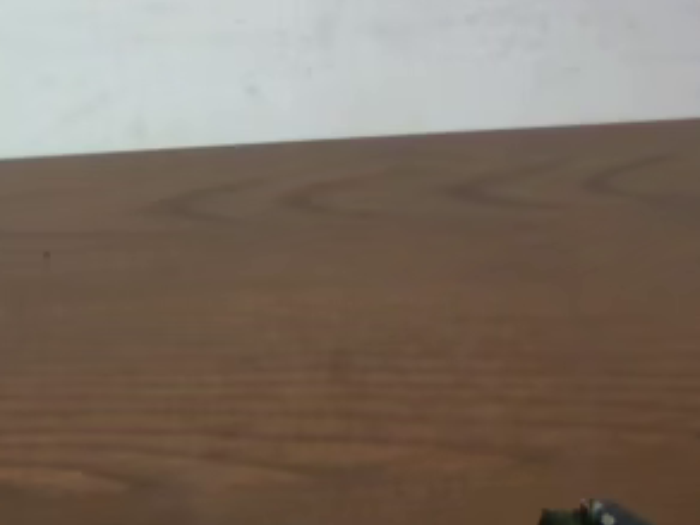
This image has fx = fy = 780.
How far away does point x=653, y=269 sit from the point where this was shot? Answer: I'd estimate 46.3 centimeters.
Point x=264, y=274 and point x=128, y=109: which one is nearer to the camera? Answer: It's point x=264, y=274.
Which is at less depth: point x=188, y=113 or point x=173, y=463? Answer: Point x=173, y=463.
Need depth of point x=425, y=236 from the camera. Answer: I'd say 49.1 centimeters.
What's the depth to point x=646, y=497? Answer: The camera is 31.9 centimeters from point x=646, y=497.
